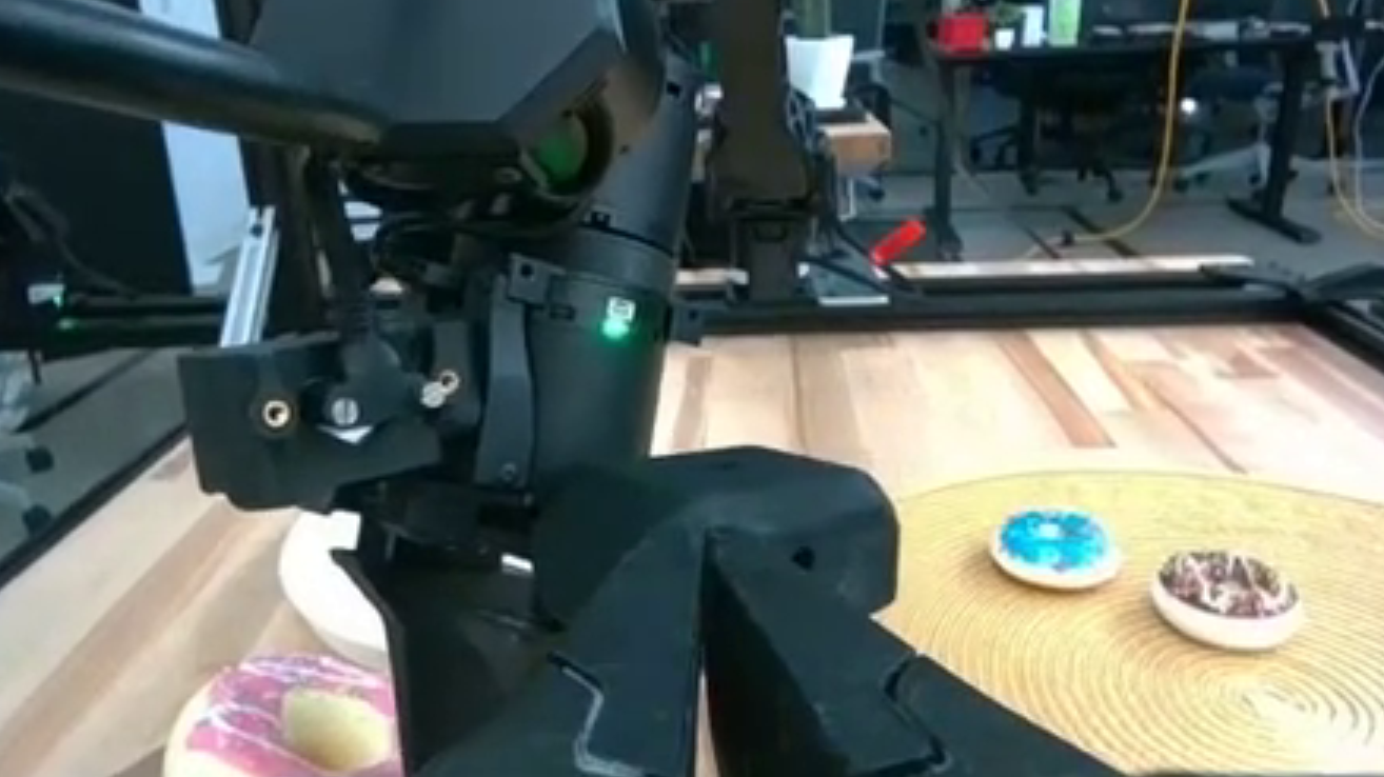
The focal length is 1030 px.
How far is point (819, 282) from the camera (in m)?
0.789
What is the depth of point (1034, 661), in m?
0.375
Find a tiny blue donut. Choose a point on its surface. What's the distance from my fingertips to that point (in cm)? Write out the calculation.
Where the fingertips would meet: at (721, 586), depth ≈ 10.9 cm
Tiny blue donut: at (1053, 541), depth ≈ 42.4 cm
Forward = object depth − fingertip depth = 42.4 − 10.9 = 31.5 cm
Right of the fingertips ≈ 16.8 cm
Down from the fingertips ≈ 3.5 cm
Distance = √(forward² + right² + down²) = √(31.5² + 16.8² + 3.5²) = 35.9 cm
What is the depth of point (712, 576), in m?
0.092
